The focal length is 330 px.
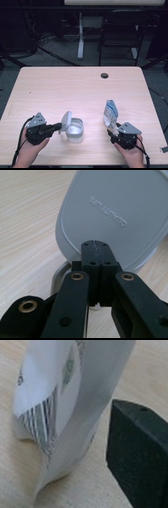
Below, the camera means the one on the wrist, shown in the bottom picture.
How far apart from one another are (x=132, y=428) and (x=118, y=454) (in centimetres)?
1.1

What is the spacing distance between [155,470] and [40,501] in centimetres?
7.5

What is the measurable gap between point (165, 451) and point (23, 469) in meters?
0.09

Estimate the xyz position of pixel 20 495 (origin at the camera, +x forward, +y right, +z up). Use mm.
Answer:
(143, -28, -31)

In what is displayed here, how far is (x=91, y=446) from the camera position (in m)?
0.17

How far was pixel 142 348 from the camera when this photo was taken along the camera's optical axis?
22.2 centimetres

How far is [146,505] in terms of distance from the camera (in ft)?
0.28

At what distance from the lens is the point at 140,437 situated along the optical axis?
87mm

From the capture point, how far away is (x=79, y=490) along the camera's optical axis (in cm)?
15.2

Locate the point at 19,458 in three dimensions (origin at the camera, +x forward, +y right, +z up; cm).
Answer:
(15.2, -3.0, -1.6)

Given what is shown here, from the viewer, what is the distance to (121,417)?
95 millimetres

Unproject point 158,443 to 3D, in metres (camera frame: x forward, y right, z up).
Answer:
(0.080, 0.016, -0.004)

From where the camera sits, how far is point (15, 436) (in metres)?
0.16

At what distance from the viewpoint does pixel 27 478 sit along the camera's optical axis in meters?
0.15

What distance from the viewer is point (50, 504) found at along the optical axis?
5.69 inches
